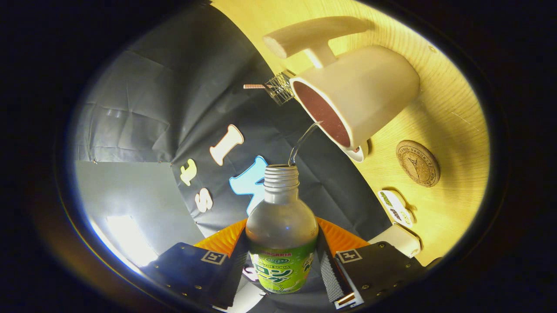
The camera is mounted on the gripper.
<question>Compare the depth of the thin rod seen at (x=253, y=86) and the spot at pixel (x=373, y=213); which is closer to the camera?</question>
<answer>the thin rod seen at (x=253, y=86)</answer>
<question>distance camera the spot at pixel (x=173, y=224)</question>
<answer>996 mm</answer>
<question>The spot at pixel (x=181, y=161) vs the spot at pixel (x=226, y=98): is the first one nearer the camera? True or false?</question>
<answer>false</answer>
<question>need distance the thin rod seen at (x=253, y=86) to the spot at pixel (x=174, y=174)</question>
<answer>1285 mm</answer>
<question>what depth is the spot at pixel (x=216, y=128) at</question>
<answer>865 mm</answer>
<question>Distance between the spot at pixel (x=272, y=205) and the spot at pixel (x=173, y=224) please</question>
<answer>1581 mm</answer>
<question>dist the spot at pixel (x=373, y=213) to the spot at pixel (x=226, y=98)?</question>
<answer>1082 mm</answer>
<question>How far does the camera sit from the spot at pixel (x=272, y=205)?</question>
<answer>104 mm</answer>
